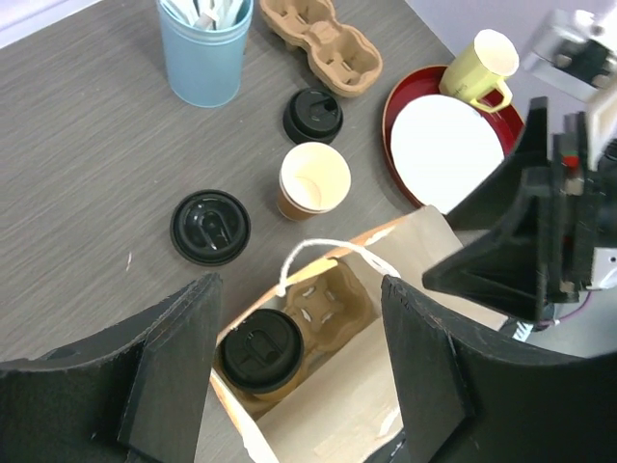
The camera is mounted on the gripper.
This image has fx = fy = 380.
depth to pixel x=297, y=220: 21.6 inches
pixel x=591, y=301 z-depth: 26.6 inches
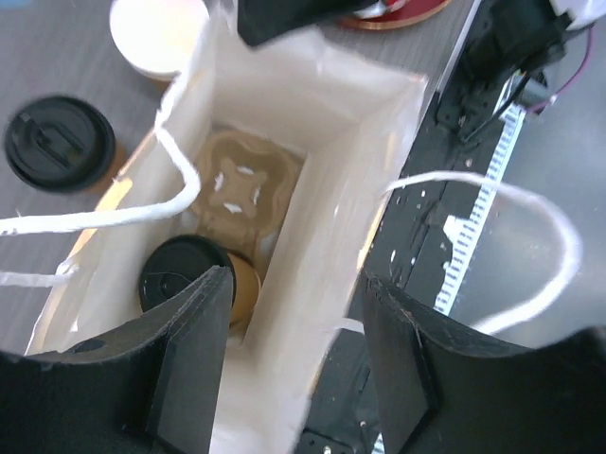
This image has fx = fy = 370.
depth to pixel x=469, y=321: 18.5 inches
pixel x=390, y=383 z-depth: 4.0 inches
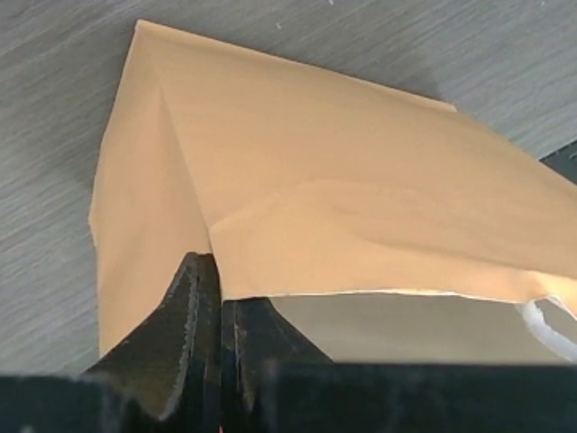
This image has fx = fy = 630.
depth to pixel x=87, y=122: 14.1 inches
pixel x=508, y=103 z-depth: 17.3 inches
